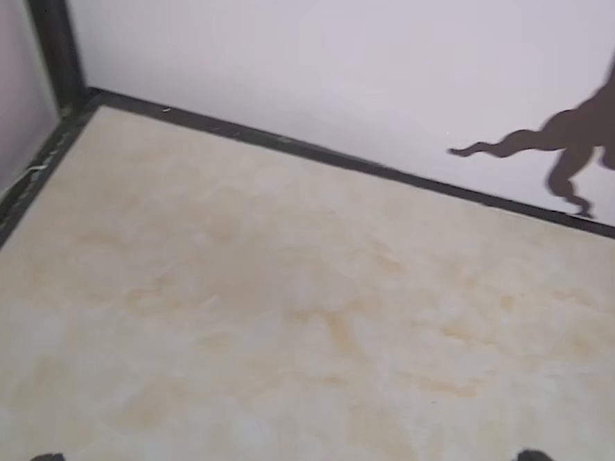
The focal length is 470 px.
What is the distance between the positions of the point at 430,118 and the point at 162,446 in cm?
41.1

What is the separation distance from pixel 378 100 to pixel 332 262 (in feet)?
0.61

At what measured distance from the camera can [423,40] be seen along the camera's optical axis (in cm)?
46.9

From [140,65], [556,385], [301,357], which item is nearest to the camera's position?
[301,357]

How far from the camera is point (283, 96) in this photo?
53.7 centimetres

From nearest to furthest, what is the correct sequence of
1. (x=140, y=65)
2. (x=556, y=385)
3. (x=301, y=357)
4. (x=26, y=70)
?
1. (x=301, y=357)
2. (x=556, y=385)
3. (x=26, y=70)
4. (x=140, y=65)

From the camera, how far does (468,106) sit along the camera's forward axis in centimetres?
51.5

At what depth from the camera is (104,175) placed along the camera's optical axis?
473 millimetres

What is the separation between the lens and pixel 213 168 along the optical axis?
19.85 inches

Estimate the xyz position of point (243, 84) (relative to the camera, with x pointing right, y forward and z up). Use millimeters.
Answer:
(-76, 532, 160)

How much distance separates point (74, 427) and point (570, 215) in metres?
0.57

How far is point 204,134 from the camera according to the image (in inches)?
20.92

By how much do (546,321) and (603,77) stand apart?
0.768 ft

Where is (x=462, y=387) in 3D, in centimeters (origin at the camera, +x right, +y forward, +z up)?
(13.2, 41.1, -12.5)

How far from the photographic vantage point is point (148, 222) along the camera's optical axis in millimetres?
450

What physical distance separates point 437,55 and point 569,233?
0.24 m

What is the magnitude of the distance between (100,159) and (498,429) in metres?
0.45

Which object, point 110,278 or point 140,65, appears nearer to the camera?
point 110,278

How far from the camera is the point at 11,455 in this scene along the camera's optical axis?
0.32 meters

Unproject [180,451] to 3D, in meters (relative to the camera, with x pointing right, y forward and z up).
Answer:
(-0.094, 0.341, -0.152)

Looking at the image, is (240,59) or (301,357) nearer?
(301,357)

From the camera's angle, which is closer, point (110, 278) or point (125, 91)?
point (110, 278)

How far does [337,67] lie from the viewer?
502 mm
